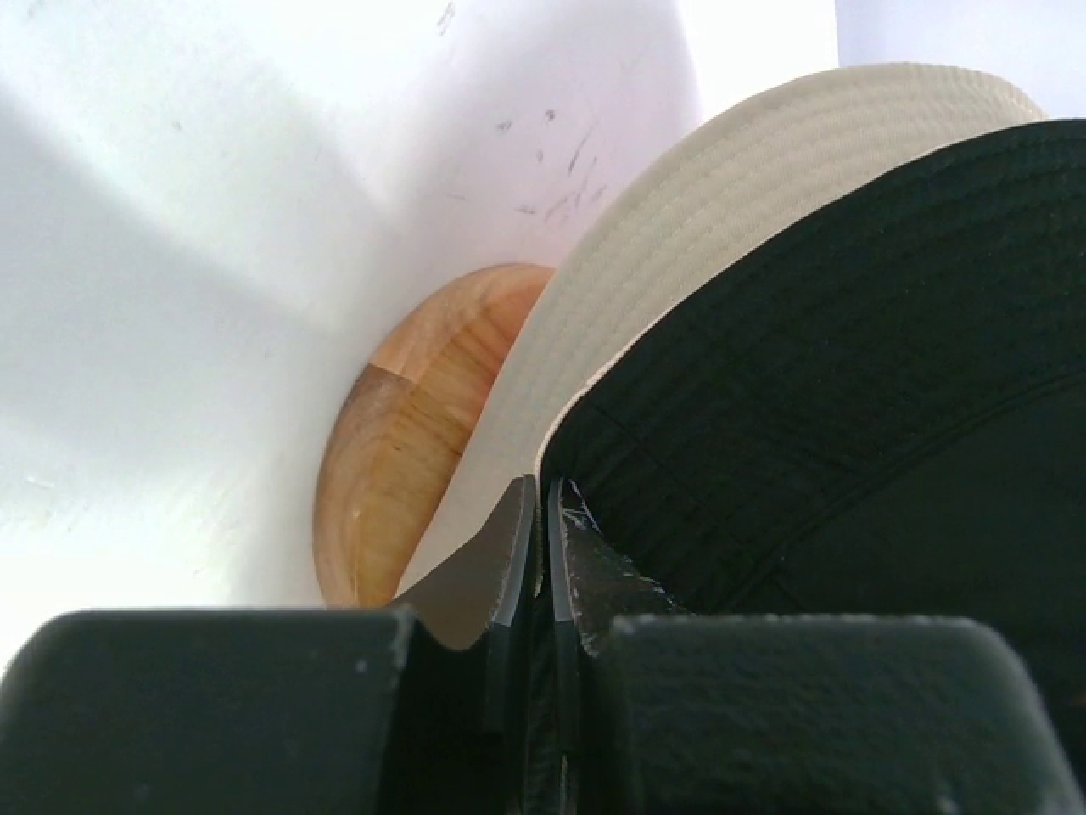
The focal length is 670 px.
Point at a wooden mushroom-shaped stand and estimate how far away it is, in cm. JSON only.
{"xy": [413, 408], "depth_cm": 18.3}
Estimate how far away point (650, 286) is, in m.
0.151
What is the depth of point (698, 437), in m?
0.148
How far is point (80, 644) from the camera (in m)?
0.033
